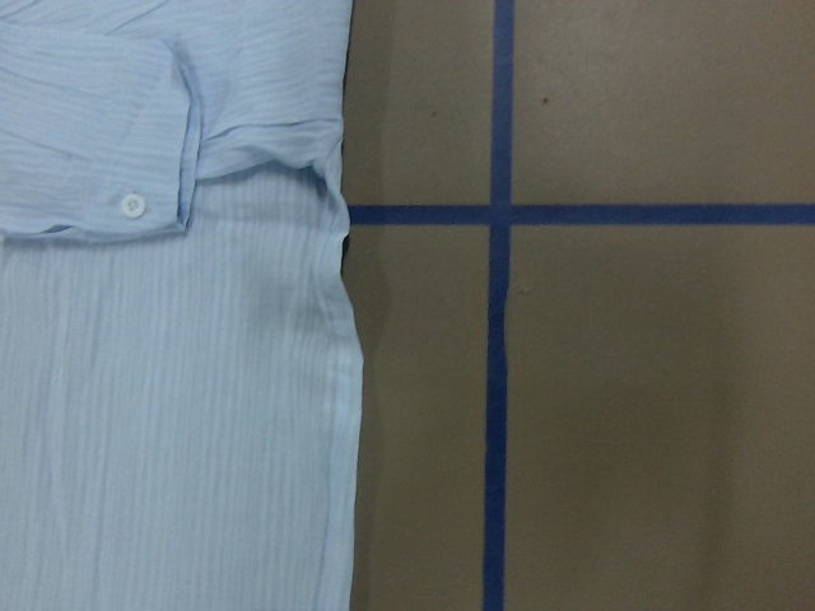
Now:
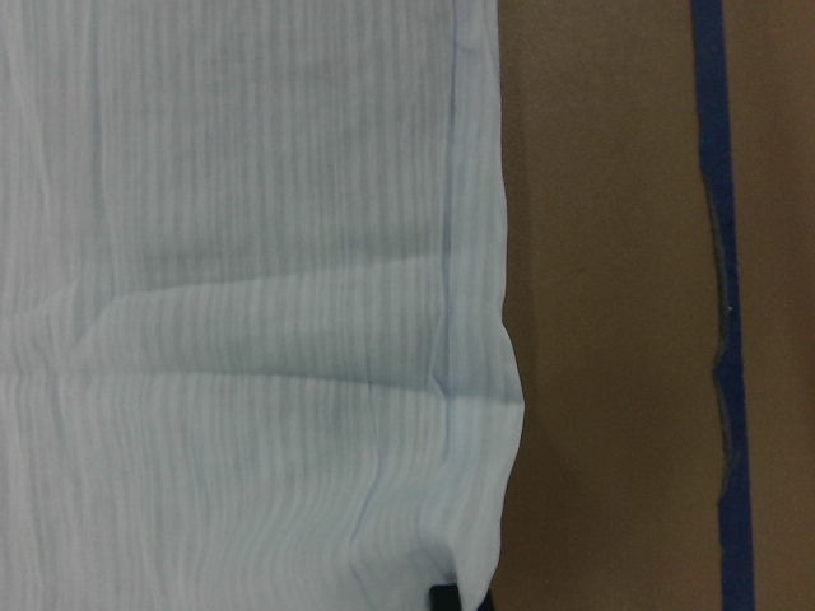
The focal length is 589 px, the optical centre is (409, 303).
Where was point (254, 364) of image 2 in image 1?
out of view
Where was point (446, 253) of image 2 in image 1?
out of view
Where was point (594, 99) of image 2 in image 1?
[415, 566]
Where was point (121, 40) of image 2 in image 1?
[118, 480]
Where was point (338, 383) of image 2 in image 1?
out of view
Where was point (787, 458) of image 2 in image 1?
out of view
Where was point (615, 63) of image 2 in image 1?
[432, 543]
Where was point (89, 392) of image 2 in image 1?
out of view
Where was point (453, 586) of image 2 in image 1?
out of view
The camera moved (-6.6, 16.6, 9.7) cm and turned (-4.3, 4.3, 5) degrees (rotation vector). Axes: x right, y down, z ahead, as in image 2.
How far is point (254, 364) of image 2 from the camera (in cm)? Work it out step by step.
Match in image 1: out of view, so can't triangulate
Estimated depth: about 19.0 cm
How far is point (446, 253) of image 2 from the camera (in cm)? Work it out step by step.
Match in image 1: out of view, so can't triangulate
Estimated depth: about 18.5 cm
